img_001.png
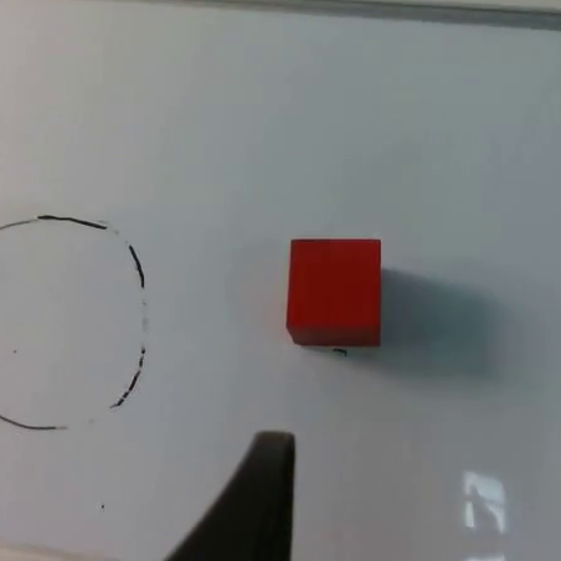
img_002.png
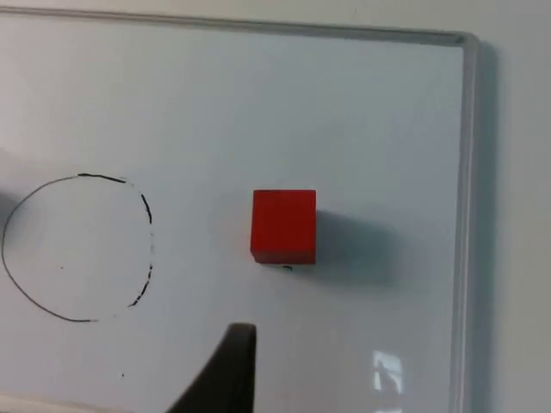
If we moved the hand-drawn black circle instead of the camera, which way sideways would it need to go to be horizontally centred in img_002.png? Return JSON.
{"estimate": "right"}

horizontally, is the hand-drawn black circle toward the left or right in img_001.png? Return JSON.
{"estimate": "left"}

